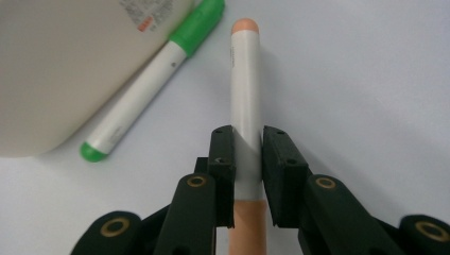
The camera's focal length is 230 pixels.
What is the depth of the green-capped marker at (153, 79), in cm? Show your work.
Actual size ≈ 1.5 cm
Endpoints: (143, 71), (162, 86)
Size in pixels = √((162 − 143)² + (86 − 71)²) = 24 px
Distance = focal length × actual size / size in pixels = 230 × 1.5 / 24 = 14.4 cm
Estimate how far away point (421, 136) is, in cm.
13.2
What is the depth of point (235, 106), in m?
0.100
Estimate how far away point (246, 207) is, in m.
0.087
